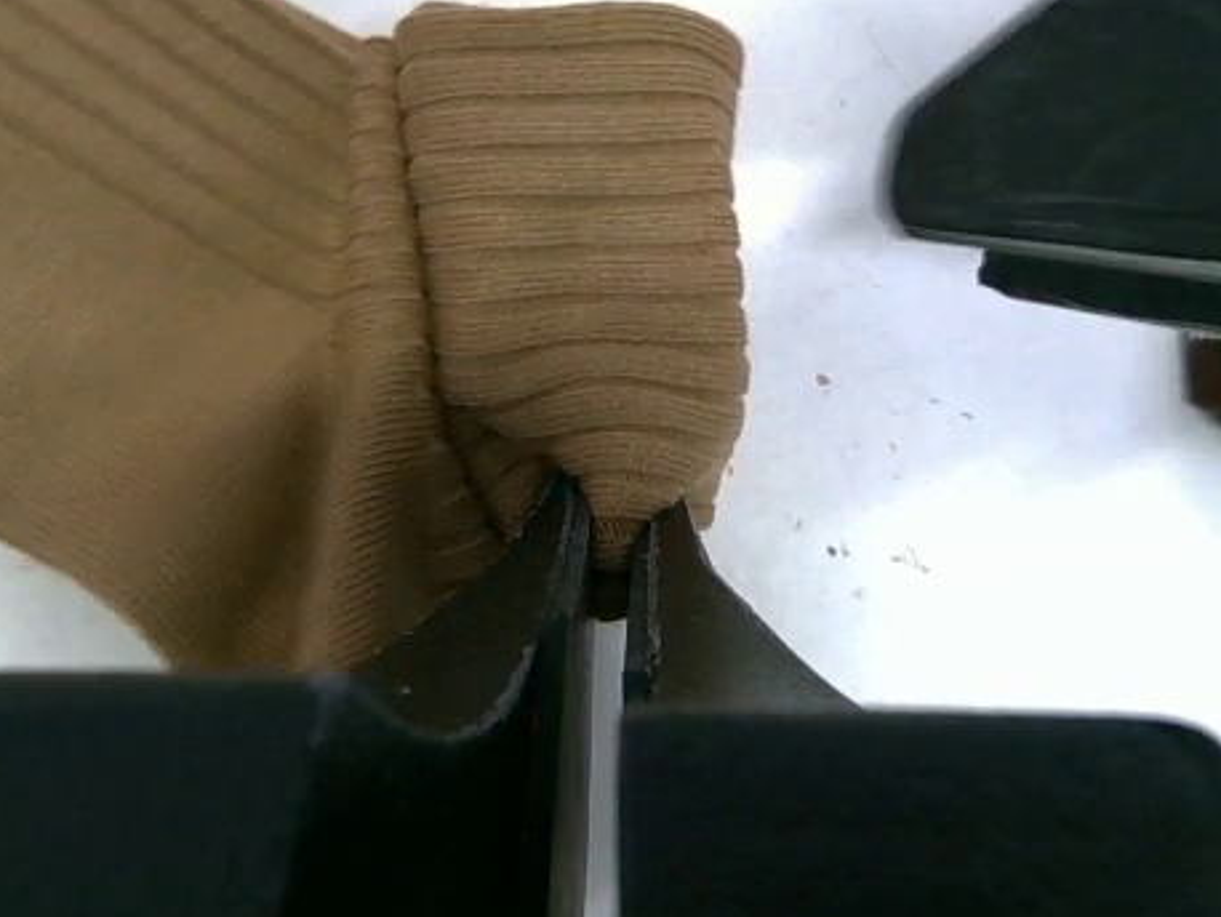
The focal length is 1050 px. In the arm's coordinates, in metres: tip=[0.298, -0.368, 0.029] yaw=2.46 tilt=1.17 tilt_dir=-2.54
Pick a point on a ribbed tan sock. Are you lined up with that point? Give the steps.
Ribbed tan sock: pixel (238, 305)
Going straight down, the gripper lands at: (567, 510)
Offset right in the picture ≈ -0.052 m
Offset up in the picture ≈ 0.023 m
Picture right, in the arm's axes = (cos(yaw), sin(yaw)) = (cos(2.46), sin(2.46)) = (-0.777, 0.630)
Picture up, in the arm's axes = (-sin(yaw), cos(yaw)) = (-0.630, -0.777)
Move = offset right × picture right + offset up × picture up = -0.052 × (-0.777, 0.630) + 0.023 × (-0.630, -0.777) = (0.026, -0.051) m
New position = tip + move = (0.298, -0.368) + (0.026, -0.051) = (0.324, -0.419) m
Length of the move = √(0.026² + (-0.051)²) = 0.057 m
Lined up (within 0.02 m)? 0.057 ≥ 0.02, so no
